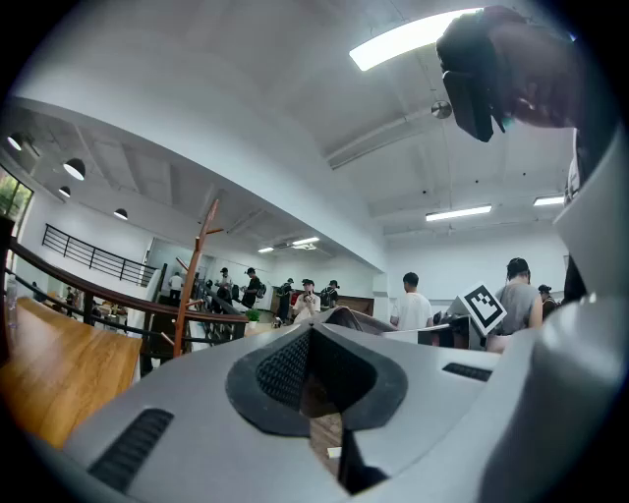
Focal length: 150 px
Could you estimate how far the point at (280, 348) is from the camera? Answer: 7.2 cm
Can you tell how far the point at (271, 345) is from the camera? Answer: 7.3 cm
If you measured straight from the point at (280, 348) to the point at (343, 343) with a ruler, what would you get? Answer: 3.6 cm
What depth does the camera see the point at (334, 382) at? Answer: 7.5 cm
Depth reading at the point at (343, 343)? Answer: 7.7 cm
Kindly provide the distance between the point at (271, 345) and the point at (342, 350). Answer: 4.0 cm
What's the camera depth reading for the point at (280, 377)? Answer: 6.8 cm
How far does the camera sit from the point at (342, 350)? Answer: 7.4 cm
